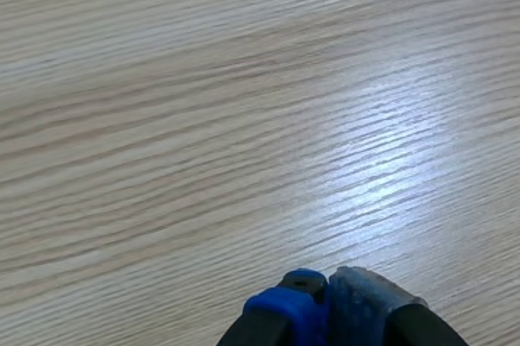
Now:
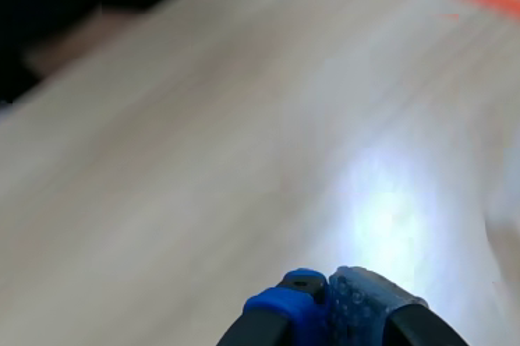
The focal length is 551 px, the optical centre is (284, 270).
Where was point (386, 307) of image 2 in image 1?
on the gripper
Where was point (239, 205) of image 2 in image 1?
out of view
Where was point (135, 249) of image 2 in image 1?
out of view
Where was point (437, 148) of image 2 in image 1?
out of view
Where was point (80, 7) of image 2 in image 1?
out of view
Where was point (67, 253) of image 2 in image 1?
out of view
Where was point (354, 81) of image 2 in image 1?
out of view
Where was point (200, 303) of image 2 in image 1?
out of view
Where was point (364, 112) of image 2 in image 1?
out of view
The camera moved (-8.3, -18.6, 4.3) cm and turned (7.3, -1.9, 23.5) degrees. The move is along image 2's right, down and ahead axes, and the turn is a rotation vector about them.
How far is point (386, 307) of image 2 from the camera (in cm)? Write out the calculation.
In image 1: it moves with the camera, so can't triangulate
Estimated depth ≈ 9.5 cm
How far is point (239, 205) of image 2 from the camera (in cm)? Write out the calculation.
In image 1: out of view, so can't triangulate
Estimated depth ≈ 29.2 cm
